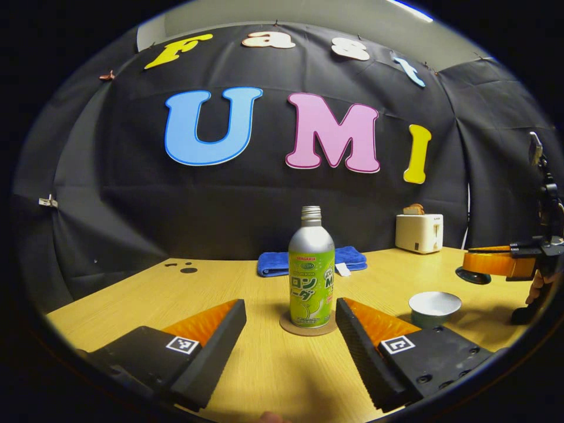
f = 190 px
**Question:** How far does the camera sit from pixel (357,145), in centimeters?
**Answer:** I'd estimate 57.0 cm.

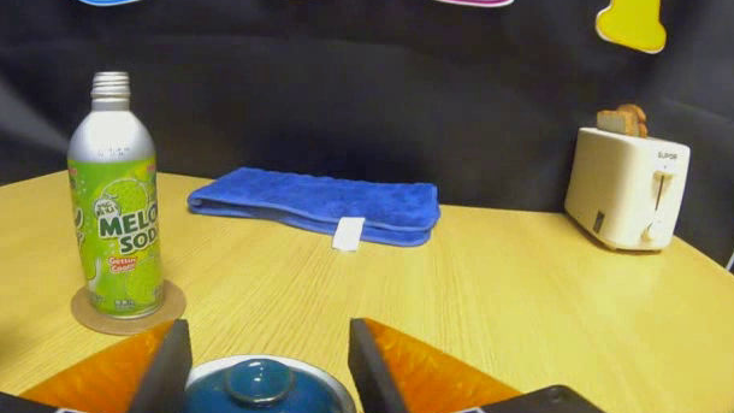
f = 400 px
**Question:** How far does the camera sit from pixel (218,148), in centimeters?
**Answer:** I'd estimate 68.8 cm.

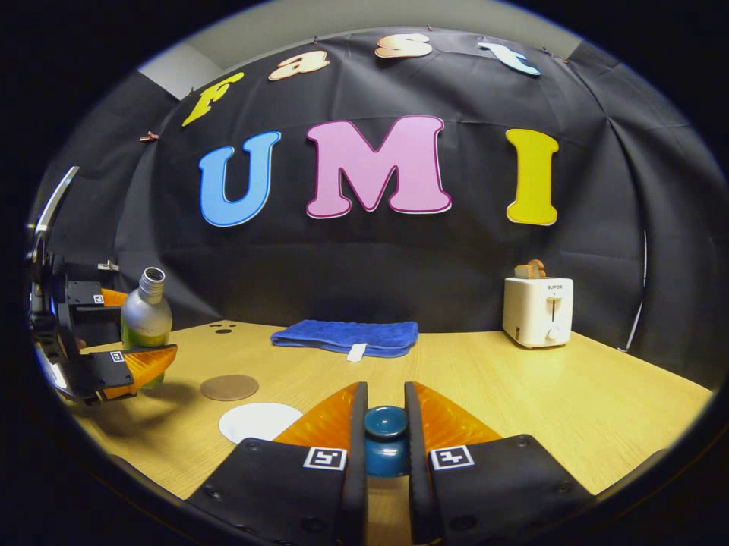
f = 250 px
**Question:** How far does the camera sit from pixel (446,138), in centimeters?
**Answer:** I'd estimate 54.9 cm.

